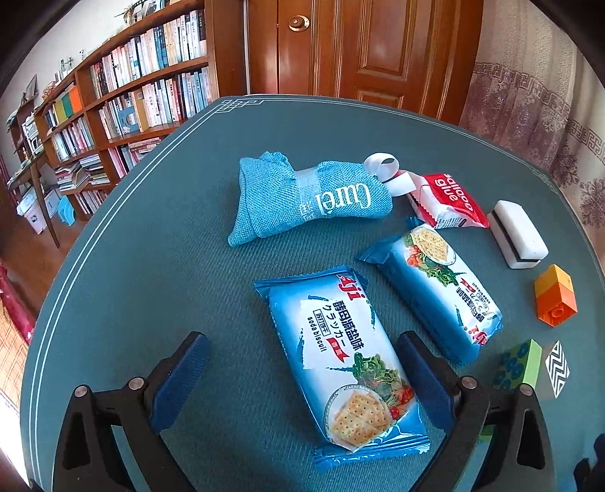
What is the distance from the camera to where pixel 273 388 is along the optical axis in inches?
4.02

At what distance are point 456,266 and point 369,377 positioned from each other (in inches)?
3.31

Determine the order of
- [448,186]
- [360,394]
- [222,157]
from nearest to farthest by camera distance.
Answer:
[360,394] < [448,186] < [222,157]

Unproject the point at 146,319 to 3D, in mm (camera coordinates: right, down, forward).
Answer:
(-99, 33, 119)

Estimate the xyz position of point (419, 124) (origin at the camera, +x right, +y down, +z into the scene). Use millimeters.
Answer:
(186, -228, 292)

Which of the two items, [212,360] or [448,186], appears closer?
[212,360]

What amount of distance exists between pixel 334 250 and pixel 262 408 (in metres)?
0.103

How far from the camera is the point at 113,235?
0.158 meters

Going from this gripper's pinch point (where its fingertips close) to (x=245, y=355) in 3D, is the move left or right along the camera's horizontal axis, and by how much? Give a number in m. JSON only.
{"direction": "left", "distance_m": 0.030}

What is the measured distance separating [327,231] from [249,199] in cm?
5.8

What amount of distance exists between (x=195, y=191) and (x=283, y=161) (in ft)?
0.309

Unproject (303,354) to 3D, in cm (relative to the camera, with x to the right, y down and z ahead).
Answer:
(-0.1, 3.6, 9.1)

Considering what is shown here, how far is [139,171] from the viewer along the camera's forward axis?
21.3cm

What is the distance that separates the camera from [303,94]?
2.332 ft

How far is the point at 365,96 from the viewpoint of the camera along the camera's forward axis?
67.7cm

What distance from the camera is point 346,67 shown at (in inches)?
23.56

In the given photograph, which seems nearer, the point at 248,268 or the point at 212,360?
the point at 212,360

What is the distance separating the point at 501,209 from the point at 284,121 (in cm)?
27.4

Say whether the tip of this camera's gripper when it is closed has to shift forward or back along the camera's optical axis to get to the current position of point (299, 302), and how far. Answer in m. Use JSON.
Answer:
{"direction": "back", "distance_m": 0.026}

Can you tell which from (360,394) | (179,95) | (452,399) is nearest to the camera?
(452,399)

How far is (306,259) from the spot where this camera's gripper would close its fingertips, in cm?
4.2

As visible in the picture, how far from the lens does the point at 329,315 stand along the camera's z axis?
102mm

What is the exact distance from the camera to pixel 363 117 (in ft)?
0.937

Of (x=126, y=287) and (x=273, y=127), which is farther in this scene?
(x=273, y=127)

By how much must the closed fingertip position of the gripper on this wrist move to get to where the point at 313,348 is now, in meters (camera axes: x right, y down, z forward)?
(0.004, -0.001, -0.038)

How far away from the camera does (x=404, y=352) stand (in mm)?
98

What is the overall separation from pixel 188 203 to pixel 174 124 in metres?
0.842
